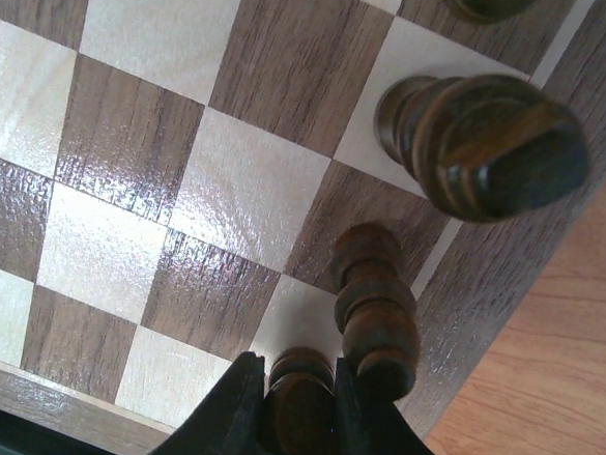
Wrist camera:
Input: distance camera the spot at [422, 272]
Roughly is fine.
Output: The depth is 97 mm.
Input: What depth would a depth sensor at the camera report for the spot at [496, 365]? Roughly is fine.
Output: Maybe 132 mm.
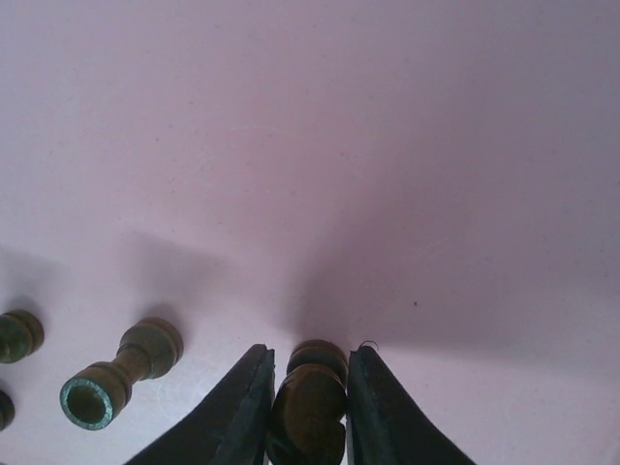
Input: distance camera the spot at [205, 244]
Roughly is fine.
Output: The depth is 106 mm.
Input: What depth would a depth sensor at the camera report for the spot at [68, 66]? Roughly is fine.
Output: Maybe 103 mm.
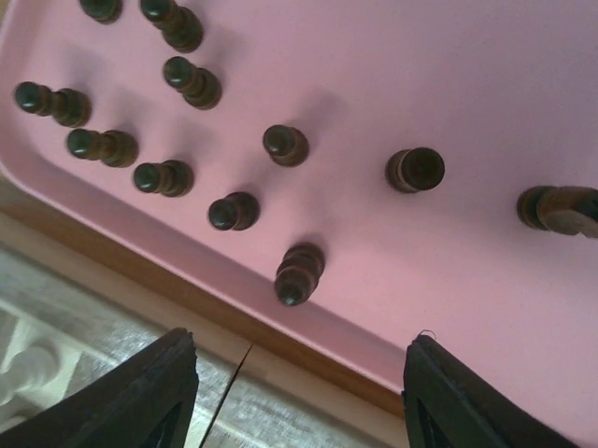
Input: distance camera the spot at [210, 217]
Roughly is fine.
Output: The depth is 127 mm.
Input: What depth would a depth sensor at the camera report for the spot at [211, 102]? Roughly is fine.
Output: Maybe 144 mm.
